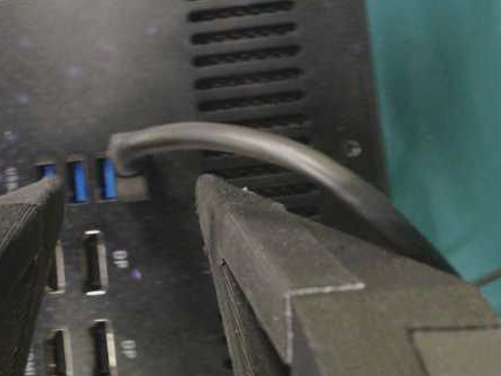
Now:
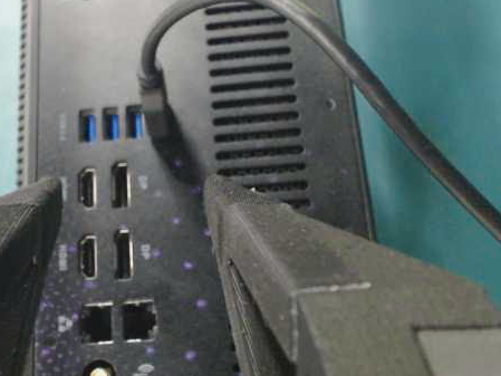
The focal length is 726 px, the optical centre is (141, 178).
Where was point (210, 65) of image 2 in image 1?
[198, 96]
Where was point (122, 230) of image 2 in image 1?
[98, 320]
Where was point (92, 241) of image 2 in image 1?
[61, 331]
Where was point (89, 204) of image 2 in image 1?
[55, 281]
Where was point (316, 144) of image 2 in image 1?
[332, 205]
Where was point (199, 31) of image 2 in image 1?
[181, 47]
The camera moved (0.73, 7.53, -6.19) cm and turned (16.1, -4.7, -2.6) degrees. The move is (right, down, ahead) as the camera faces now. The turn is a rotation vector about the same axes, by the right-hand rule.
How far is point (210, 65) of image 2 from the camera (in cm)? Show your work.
Same point in image 1: (198, 96)
Lens distortion: small
With the camera's turn undone = (198, 96) rotated by (-16.1, 4.7, 2.6) degrees = (259, 306)
Disparity in y = 306 − 65 = 241 px
Pixels from centre = 306 − 178 = 128 px
Depth = (focal length × move down − pixels from centre × move ahead) / disparity = (726 × 7.53 − 128 × (-6.19)) / 241 = (5466.78 − (-792.32)) / 241 = 6259.1 / 241 = 26.0 cm
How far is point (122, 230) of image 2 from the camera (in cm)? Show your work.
Same point in image 1: (98, 320)
Lens distortion: small
With the camera's turn undone = (98, 320) rotated by (-16.1, 4.7, 2.6) degrees = (145, 549)
Disparity in y = 549 − 230 = 319 px
Pixels from centre = 549 − 178 = 371 px
Depth = (focal length × move down − pixels from centre × move ahead) / disparity = (726 × 7.53 − 371 × (-6.19)) / 319 = (5466.78 − (-2296.49)) / 319 = 7763.27 / 319 = 24.3 cm
